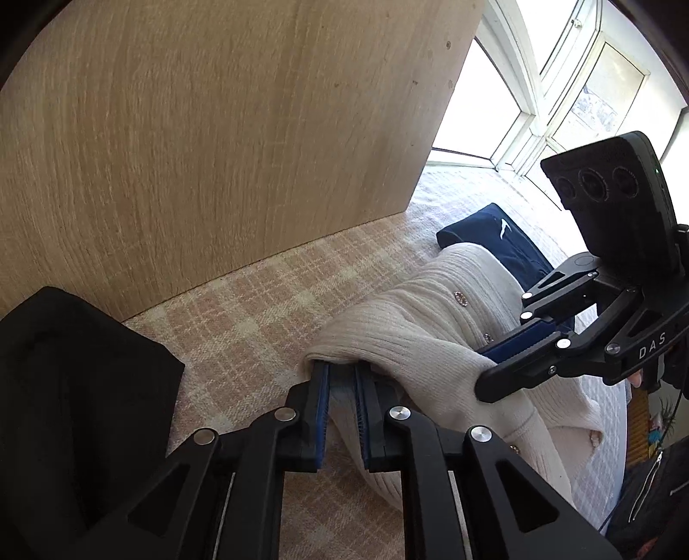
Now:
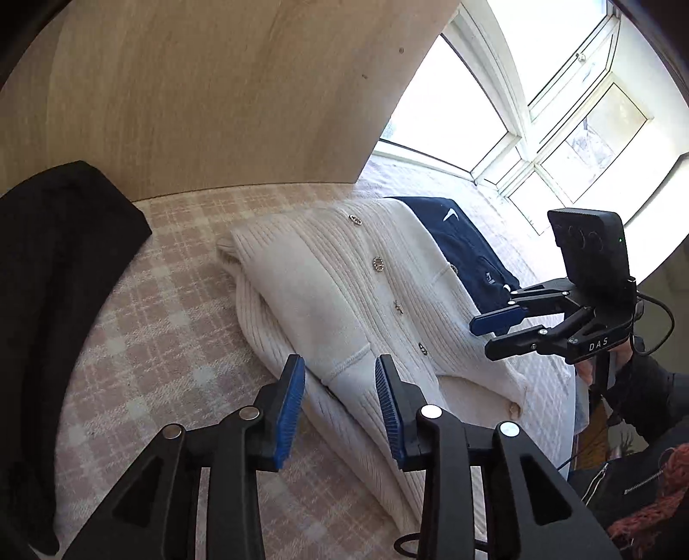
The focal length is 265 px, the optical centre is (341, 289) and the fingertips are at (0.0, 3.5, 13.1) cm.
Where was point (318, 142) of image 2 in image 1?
[368, 177]
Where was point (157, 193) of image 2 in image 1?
[172, 294]
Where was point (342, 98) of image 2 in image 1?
[393, 114]
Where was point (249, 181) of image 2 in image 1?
[291, 244]
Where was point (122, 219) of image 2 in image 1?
[140, 361]
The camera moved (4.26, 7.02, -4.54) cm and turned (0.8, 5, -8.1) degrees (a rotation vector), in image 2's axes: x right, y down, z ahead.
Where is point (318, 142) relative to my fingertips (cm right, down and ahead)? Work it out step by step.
In image 1: (368, 177)
Lens distortion: too large to triangulate
Depth ≈ 25.7 cm
Right of the camera ≈ -2.6 cm
Down from the camera ≈ -16.1 cm
Offset = (right, down, depth) - fingertips = (-2.6, -16.1, 25.7) - (0.0, 3.5, 13.1) = (-2.6, -19.6, 12.6) cm
Between the fingers? no
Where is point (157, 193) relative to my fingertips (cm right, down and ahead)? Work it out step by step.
In image 1: (172, 294)
Lens distortion: too large to triangulate
Depth ≈ 17.4 cm
Right of the camera ≈ -15.7 cm
Down from the camera ≈ -8.2 cm
Offset = (right, down, depth) - fingertips = (-15.7, -8.2, 17.4) - (0.0, 3.5, 13.1) = (-15.7, -11.7, 4.3) cm
Between the fingers? no
